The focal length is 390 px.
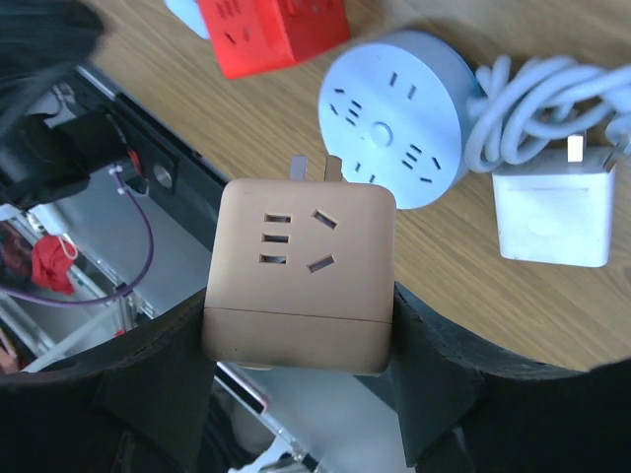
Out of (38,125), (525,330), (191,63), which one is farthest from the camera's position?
(38,125)

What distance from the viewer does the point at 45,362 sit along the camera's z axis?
5.526ft

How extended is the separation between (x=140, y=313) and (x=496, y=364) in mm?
958

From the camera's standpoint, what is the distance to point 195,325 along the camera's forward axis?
114 millimetres

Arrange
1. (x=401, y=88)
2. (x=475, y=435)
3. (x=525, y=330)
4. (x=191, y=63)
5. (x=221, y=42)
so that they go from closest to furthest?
(x=475, y=435)
(x=401, y=88)
(x=221, y=42)
(x=525, y=330)
(x=191, y=63)

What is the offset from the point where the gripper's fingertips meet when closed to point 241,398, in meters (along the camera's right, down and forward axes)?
(-0.143, 0.291, 0.605)

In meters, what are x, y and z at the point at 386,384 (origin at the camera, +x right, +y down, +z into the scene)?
(0.082, 0.171, 0.457)

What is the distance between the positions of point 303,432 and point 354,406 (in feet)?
0.752

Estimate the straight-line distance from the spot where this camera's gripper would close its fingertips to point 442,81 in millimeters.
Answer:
124

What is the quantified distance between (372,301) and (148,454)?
6.7cm

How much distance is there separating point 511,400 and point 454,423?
0.081ft

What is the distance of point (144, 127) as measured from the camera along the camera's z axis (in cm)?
44.4

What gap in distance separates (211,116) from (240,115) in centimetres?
4.0

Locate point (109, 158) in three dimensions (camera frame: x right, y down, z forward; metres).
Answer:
(-0.243, -0.095, 0.452)

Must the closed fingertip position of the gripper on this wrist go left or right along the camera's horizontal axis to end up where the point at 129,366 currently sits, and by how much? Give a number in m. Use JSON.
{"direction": "left", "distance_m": 0.031}

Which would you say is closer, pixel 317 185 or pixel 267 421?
pixel 317 185

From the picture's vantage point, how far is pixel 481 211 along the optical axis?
0.850 feet

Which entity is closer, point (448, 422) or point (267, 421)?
point (448, 422)

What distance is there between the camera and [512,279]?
0.276 metres

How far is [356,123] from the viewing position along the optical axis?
239 millimetres

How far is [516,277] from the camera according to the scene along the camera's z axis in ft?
0.897

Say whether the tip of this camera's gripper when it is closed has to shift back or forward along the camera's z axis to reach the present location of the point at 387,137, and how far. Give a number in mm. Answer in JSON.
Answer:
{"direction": "forward", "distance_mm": 78}

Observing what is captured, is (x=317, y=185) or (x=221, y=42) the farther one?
(x=221, y=42)

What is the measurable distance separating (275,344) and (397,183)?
0.156 m

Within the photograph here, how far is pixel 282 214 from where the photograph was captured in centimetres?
12.3

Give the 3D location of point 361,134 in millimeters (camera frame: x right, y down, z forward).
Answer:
(27, -65, 241)

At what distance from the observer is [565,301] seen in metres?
0.261
